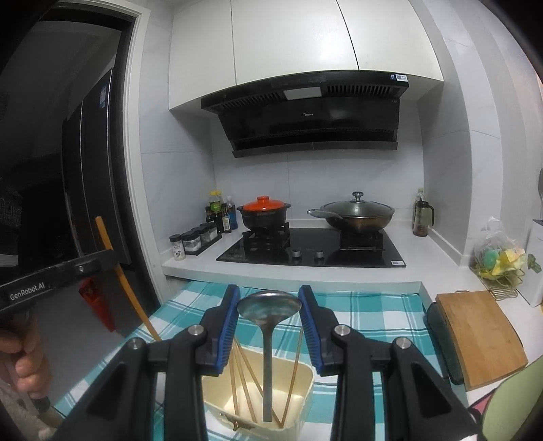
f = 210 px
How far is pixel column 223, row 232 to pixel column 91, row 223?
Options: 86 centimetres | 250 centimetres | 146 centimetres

86 centimetres

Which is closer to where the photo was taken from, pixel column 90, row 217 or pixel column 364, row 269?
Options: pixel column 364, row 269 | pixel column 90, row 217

pixel column 364, row 269

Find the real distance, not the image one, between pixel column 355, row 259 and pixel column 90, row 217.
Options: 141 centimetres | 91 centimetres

141 centimetres

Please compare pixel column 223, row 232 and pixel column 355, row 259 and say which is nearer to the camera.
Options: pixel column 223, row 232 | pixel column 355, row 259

pixel column 355, row 259

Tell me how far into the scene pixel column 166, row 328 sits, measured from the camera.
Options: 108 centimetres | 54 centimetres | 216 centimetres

54 centimetres

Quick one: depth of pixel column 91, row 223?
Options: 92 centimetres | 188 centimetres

92 centimetres

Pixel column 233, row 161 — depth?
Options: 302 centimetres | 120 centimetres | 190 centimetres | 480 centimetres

120 centimetres

